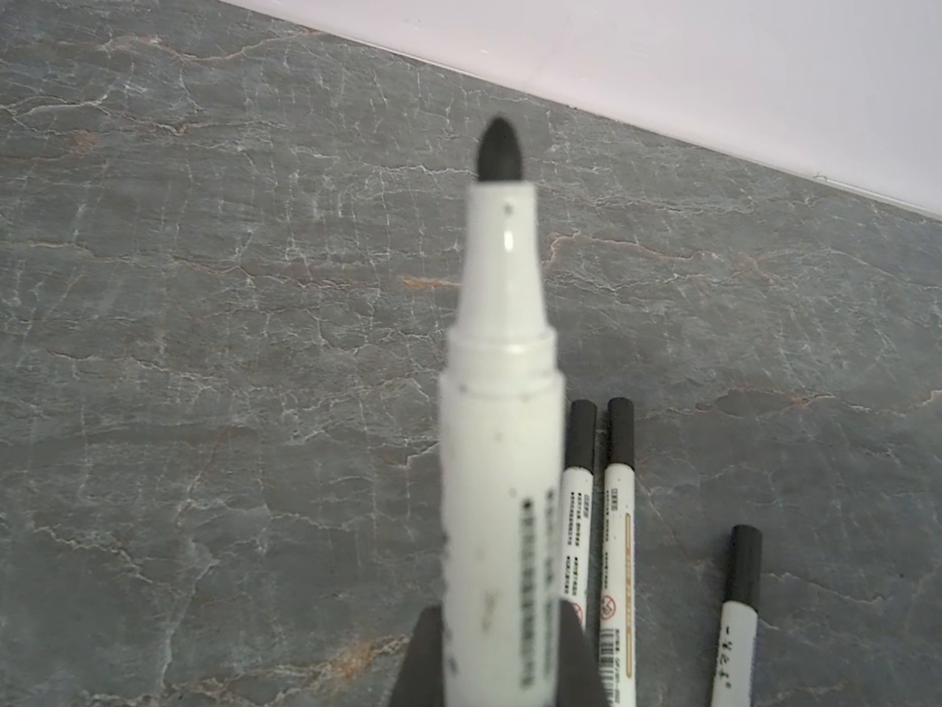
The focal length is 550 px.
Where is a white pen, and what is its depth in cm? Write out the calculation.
Pixel: (482, 515)
Edges: (441, 470), (560, 470)
Size in the image = 560 - 441 = 119 px
True size ≈ 1.2 cm
Distance from the camera = focal length × true size / size in the image = 550 × 1.2 / 119 = 5.5 cm
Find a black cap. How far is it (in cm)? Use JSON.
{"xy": [742, 581], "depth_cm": 24.1}
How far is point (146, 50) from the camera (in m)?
0.346
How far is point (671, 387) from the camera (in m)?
0.303
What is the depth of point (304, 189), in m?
0.316
